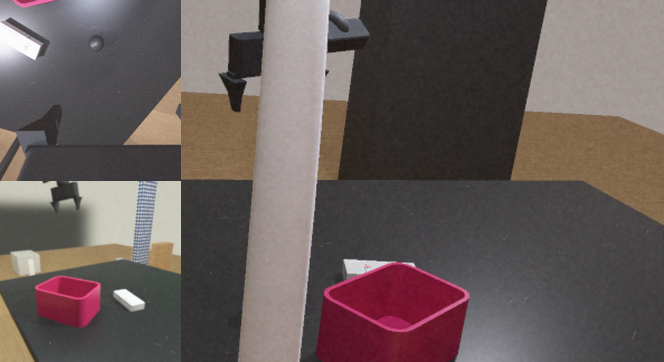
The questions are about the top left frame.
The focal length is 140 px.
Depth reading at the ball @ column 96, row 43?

In this image, the depth of the ball @ column 96, row 43 is roughly 36.4 cm.

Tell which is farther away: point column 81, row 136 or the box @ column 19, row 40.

Between point column 81, row 136 and the box @ column 19, row 40, the more distant from the lens is point column 81, row 136.

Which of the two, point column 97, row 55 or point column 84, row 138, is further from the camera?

In terms of distance to the camera, between point column 97, row 55 and point column 84, row 138 the larger belongs to point column 84, row 138.

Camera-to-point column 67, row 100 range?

Seen from the camera, point column 67, row 100 lies at a depth of 54.2 cm.

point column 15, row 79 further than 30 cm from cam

yes

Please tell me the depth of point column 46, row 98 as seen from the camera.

Looking through the camera, point column 46, row 98 is about 54.6 cm away.

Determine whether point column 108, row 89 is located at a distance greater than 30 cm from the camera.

yes

